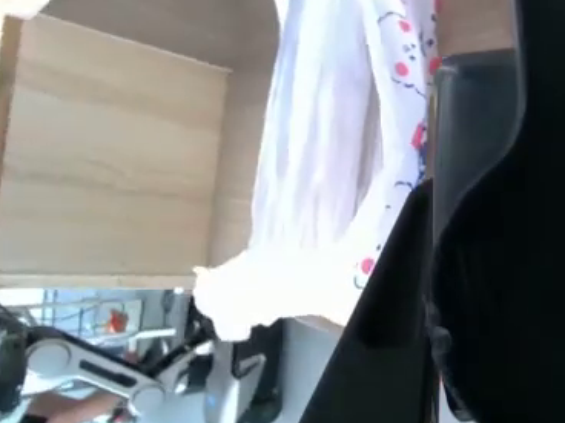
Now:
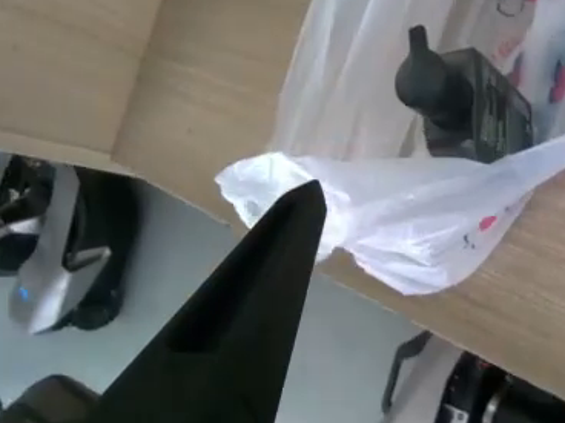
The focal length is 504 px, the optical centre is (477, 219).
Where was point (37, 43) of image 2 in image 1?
[144, 210]
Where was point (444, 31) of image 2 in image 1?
[368, 125]
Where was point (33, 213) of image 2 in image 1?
[209, 337]
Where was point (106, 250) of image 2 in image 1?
[262, 357]
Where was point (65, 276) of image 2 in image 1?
[235, 383]
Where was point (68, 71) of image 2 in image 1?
[166, 223]
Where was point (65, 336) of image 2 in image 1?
out of view
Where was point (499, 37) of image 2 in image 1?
hidden
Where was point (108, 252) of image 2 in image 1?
[263, 358]
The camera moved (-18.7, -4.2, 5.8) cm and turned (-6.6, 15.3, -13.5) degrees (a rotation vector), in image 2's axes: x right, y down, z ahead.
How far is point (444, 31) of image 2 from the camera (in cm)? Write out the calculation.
Match in image 1: (368, 125)
Lens distortion: small
Corrected for the turn = (368, 125) rotated by (6.6, -15.3, 13.5) degrees = (246, 8)
Shift in x = 246 - 444 = -198 px
Pixels from centre = 246 - 477 = -231 px
Depth = (focal length * move right - pixels from centre * move ahead) / shift = (504 * (-18.7) - (-231) * 5.8) / (-198) = (-9424.8 - (-1339.8)) / (-198) = -8085 / (-198) = 40.8 cm
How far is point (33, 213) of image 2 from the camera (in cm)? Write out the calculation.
Match in image 1: (209, 337)
Lens distortion: too large to triangulate
Estimated depth ~ 153.8 cm
